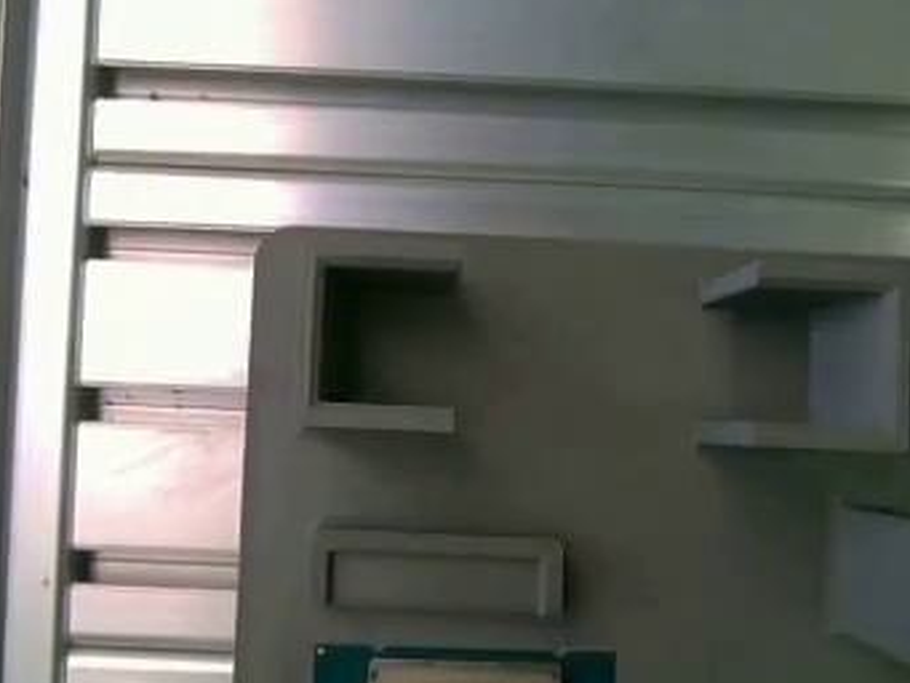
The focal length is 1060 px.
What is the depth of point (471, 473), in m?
0.254
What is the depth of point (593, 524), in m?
0.254
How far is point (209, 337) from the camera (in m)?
0.261
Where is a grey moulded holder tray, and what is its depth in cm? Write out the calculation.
Position in the image: (849, 310)
Edge pixels: (804, 262), (804, 449)
Size in pixels = 449 - 262 = 187 px
Actual size: about 3.8 cm
Distance from the camera = focal length * actual size / size in pixels = 1060 * 3.8 / 187 = 21.5 cm
